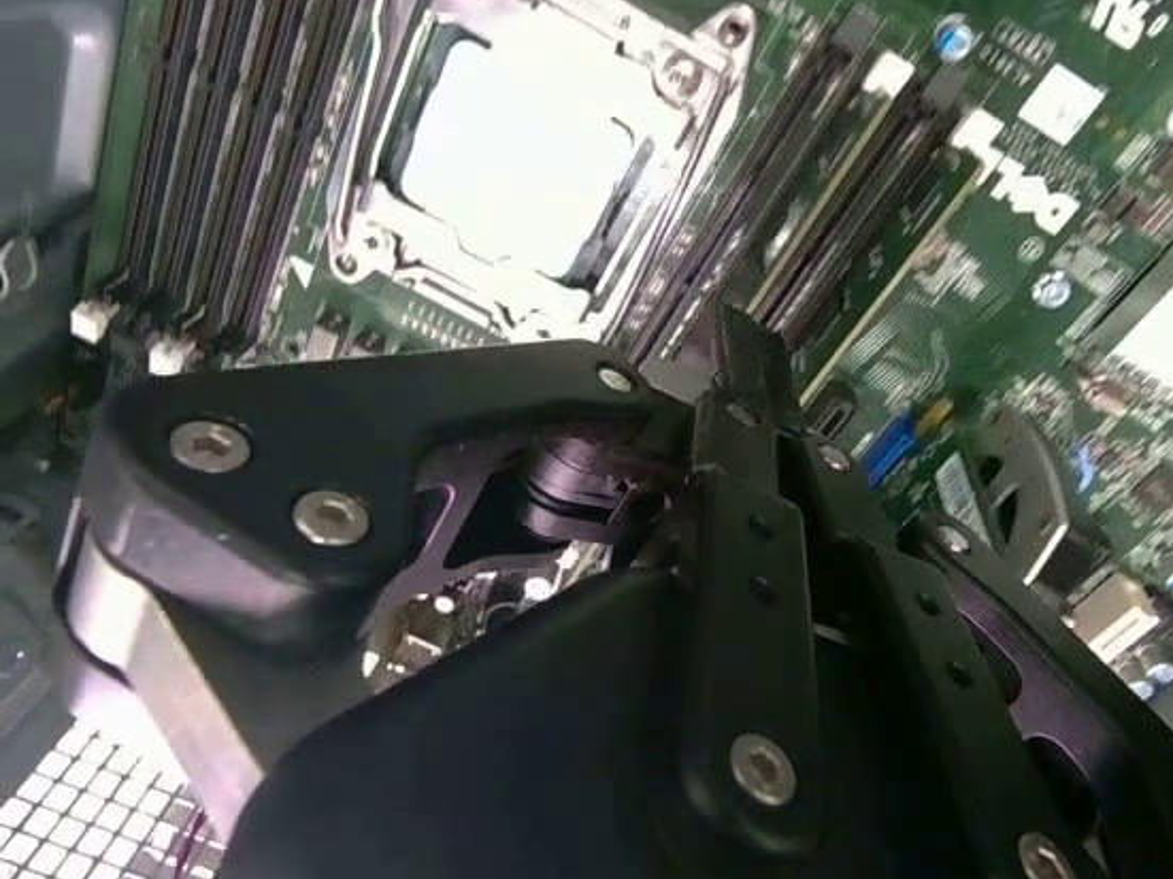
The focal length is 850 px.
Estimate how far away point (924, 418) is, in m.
0.211
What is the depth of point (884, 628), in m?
0.093
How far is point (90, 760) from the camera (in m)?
0.205
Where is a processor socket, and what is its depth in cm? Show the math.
Location: (546, 124)
Endpoints: (371, 83), (692, 195)
Size in the image = √((692 - 371)² + (195 - 83)²) = 340 px
Actual size ≈ 7.4 cm
Depth = focal length · actual size / size in the image = 850 · 7.4 / 340 = 18.5 cm
